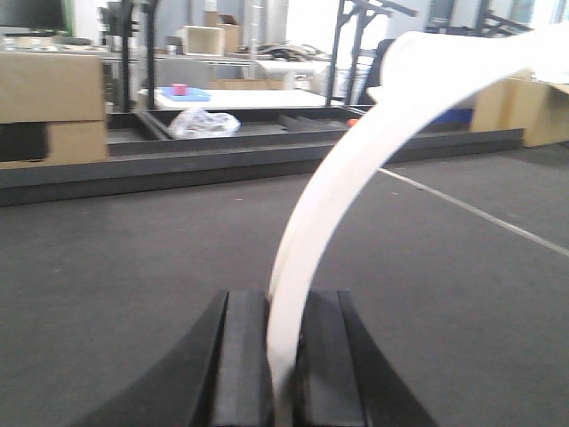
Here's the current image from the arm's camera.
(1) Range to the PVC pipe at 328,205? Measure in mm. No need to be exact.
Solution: 100 mm
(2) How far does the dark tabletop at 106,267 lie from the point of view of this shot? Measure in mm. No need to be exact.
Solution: 700 mm
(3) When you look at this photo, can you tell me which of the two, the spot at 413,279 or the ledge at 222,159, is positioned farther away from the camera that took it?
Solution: The ledge at 222,159
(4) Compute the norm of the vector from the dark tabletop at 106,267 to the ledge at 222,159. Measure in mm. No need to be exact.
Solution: 461 mm
